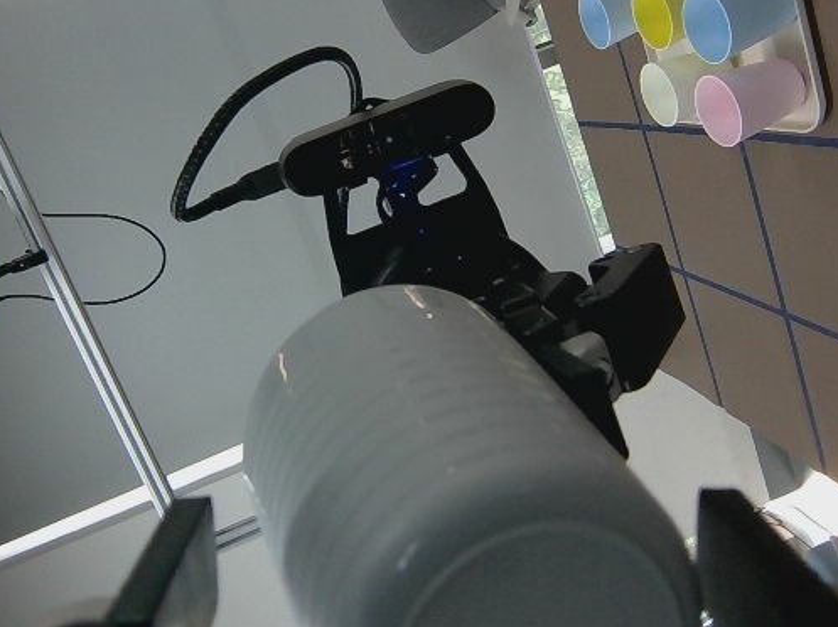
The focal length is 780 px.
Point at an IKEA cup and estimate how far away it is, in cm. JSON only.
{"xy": [747, 100], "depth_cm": 75.9}
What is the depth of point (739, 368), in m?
1.155
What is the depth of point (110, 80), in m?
2.321
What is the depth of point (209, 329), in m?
2.523
